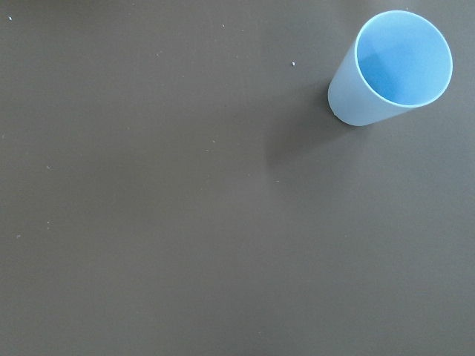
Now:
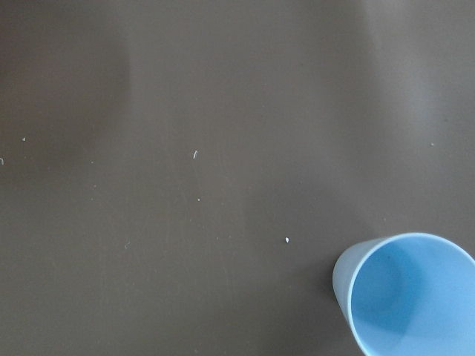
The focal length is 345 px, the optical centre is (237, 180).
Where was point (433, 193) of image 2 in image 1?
hidden
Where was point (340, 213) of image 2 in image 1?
[335, 48]
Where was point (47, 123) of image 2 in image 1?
out of view
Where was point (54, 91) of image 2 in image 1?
out of view
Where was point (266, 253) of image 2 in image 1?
[275, 72]
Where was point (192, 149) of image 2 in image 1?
out of view
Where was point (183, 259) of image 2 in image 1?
[207, 70]
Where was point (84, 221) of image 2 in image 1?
[121, 30]
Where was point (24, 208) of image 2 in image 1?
[64, 13]
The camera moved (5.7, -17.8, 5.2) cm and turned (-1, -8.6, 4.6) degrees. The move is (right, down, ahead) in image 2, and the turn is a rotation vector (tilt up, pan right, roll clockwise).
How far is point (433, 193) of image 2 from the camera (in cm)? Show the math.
Match in image 1: hidden, so can't triangulate
Depth by eye ≈ 28.1 cm
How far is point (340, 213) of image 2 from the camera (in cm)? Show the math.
Match in image 1: (335, 48)
Lens distortion: small
Corrected for the turn = (335, 48) rotated by (1, 8.6, -4.6) degrees = (383, 24)
Shift in y = 24 − 213 = -189 px
Pixels from centre = 24 − 180 = -156 px
Depth = (focal length × move down − pixels from centre × move ahead) ÷ shift = (345 × (-17.8) − (-156) × 5.2) ÷ (-189) = (-6141 − (-811.2)) ÷ (-189) = -5329.8 ÷ (-189) = 28.2 cm
